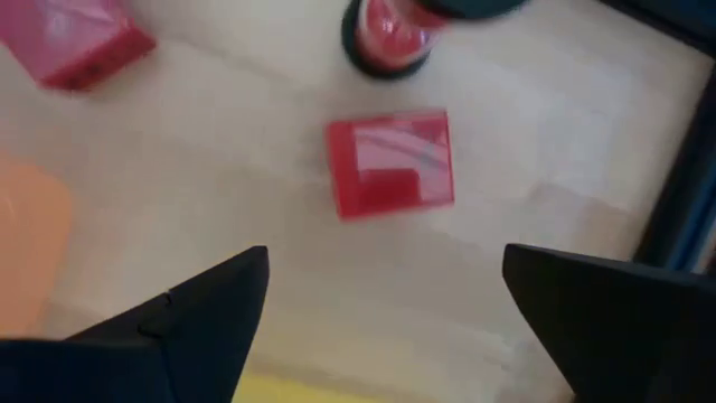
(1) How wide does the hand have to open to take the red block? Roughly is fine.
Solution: 6cm
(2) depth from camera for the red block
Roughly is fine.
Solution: 17cm
